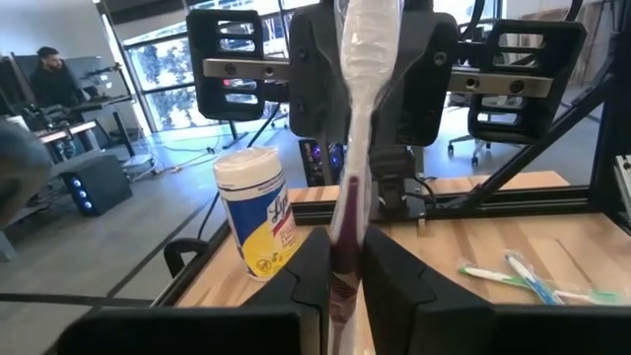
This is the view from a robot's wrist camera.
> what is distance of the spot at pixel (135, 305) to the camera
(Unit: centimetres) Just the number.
186.2
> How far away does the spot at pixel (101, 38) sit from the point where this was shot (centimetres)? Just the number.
439.2
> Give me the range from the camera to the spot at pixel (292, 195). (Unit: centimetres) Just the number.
83.2
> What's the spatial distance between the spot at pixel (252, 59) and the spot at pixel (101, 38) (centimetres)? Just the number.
551.1
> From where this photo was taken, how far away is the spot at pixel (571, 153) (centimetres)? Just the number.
259.0
